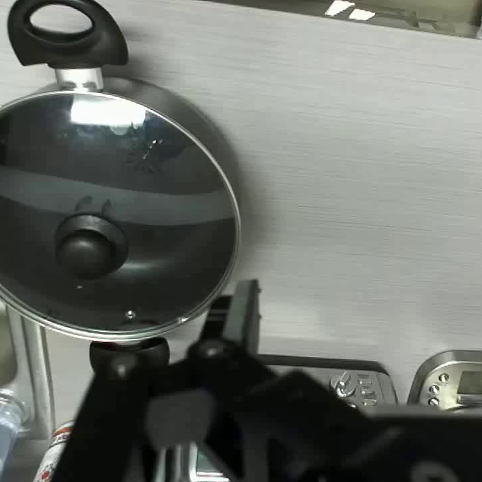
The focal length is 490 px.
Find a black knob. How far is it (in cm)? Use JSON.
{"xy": [91, 239], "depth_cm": 38.7}
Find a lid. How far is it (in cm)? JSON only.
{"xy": [94, 213], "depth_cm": 41.2}
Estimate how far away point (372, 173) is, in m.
0.53
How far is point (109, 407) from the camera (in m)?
0.10
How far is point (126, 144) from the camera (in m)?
0.39
